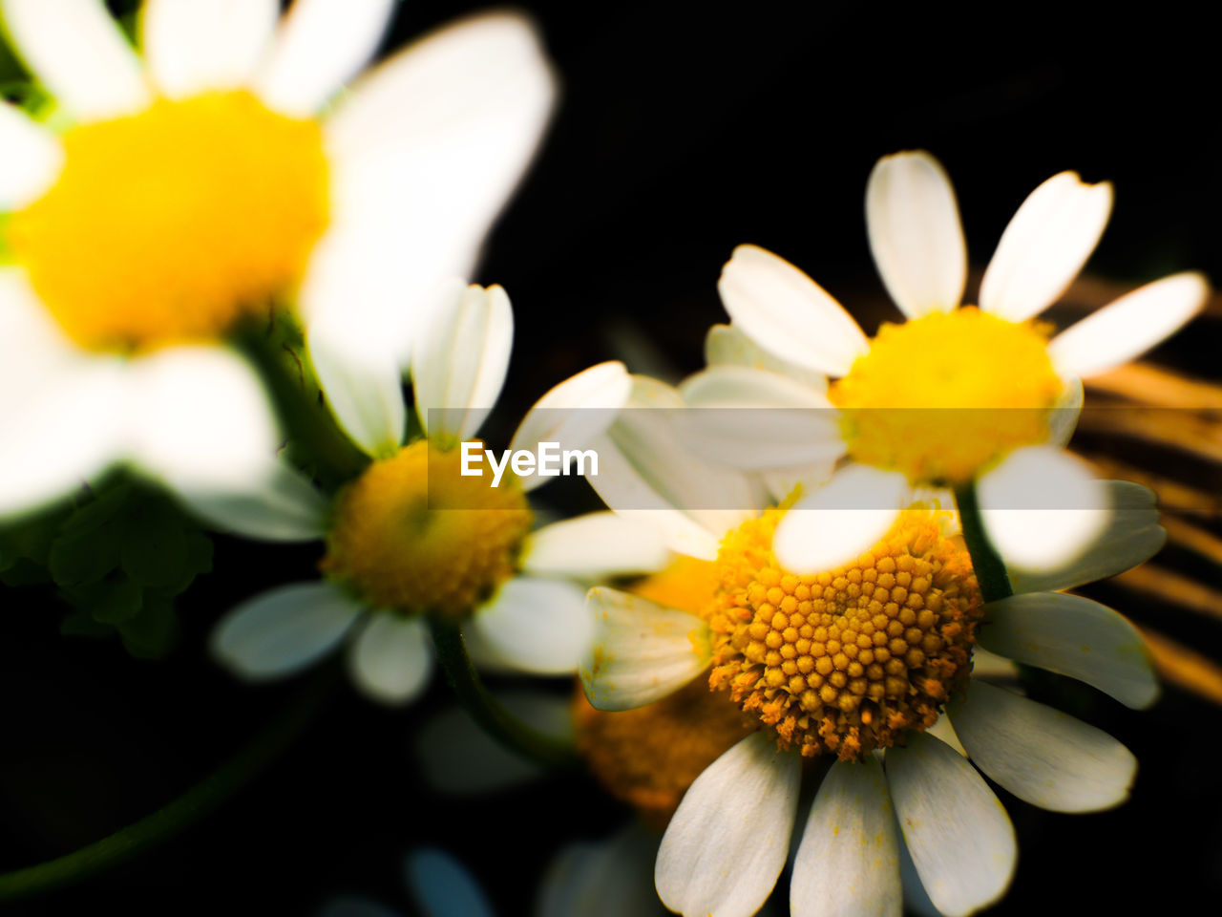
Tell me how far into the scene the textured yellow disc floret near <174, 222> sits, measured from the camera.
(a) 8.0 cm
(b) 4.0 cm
(b) 4.0 cm

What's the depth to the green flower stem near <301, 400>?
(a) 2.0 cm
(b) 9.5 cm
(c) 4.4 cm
(c) 4.4 cm

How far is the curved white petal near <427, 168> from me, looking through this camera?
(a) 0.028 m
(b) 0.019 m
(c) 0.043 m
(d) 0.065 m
(c) 0.043 m

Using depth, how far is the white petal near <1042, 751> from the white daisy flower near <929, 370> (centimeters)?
1.3 cm

